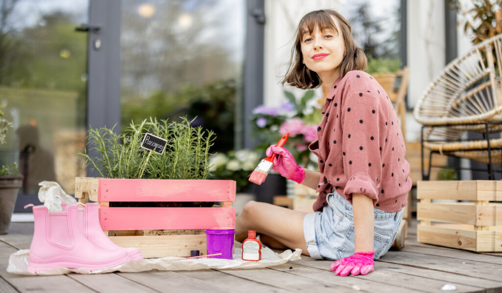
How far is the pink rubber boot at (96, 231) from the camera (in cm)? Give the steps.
Edge pixels: (62, 204), (142, 259)
True size ≈ 28.5 cm
Apparent size = √((142 − 62)² + (259 − 204)²) = 97 px
Focal length ≈ 490 px
Depth = focal length × true size / apparent size = 490 × 28.5 / 97 = 144.0 cm
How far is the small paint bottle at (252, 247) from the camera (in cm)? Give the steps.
Edge pixels: (252, 230), (251, 261)
True size ≈ 9.9 cm
Apparent size = √((252 − 251)² + (261 − 230)²) = 31 px
Depth = focal length × true size / apparent size = 490 × 9.9 / 31 = 156.5 cm
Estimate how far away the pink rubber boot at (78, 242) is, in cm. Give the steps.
Edge pixels: (28, 261), (142, 257)
True size ≈ 31.7 cm
Apparent size = √((142 − 28)² + (261 − 257)²) = 114 px
Depth = focal length × true size / apparent size = 490 × 31.7 / 114 = 136.3 cm
